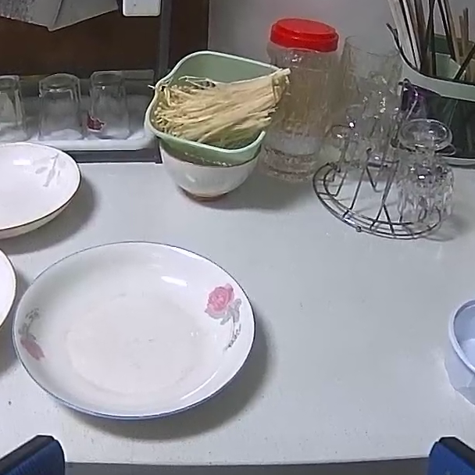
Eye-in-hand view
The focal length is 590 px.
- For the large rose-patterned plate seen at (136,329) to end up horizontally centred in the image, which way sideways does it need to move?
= right
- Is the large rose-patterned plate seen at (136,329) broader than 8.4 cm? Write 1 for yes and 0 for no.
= 1
